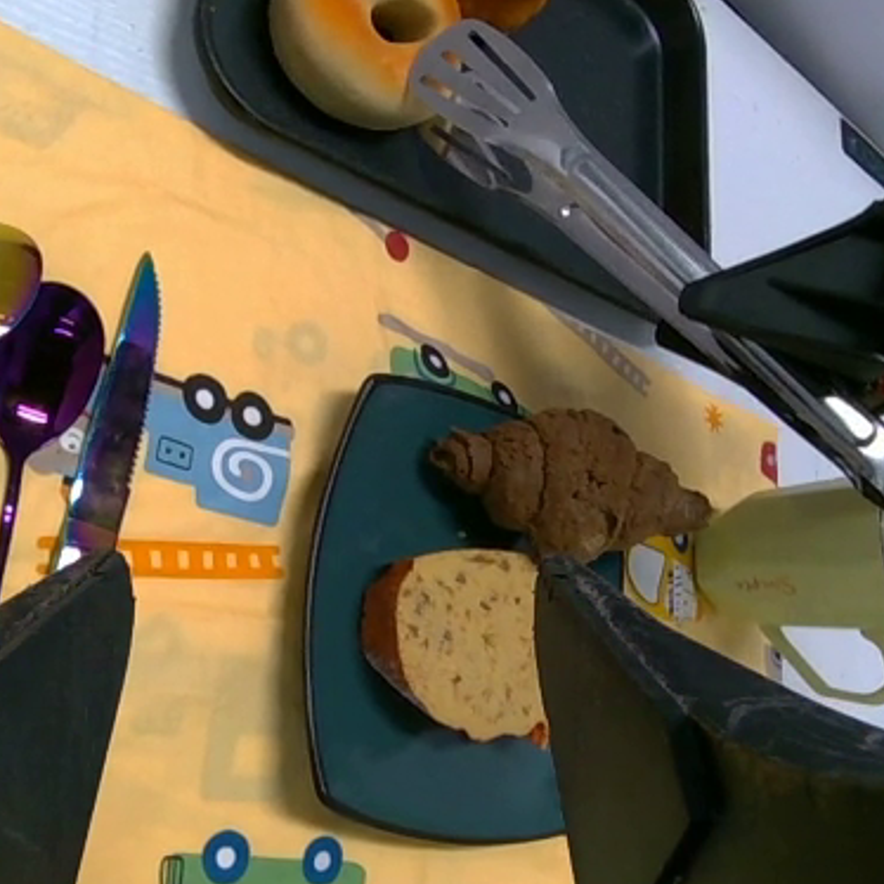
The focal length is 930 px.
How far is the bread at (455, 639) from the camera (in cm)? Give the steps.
Real span ≈ 6.8 cm
Edge pixels: (455, 551), (455, 726)
Apparent span = 726 - 551 = 175 px
Depth = focal length × real span / apparent span = 930 × 6.8 / 175 = 36.1 cm
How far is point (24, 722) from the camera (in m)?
0.10
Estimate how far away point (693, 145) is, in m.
0.57
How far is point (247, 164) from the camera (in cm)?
37.8
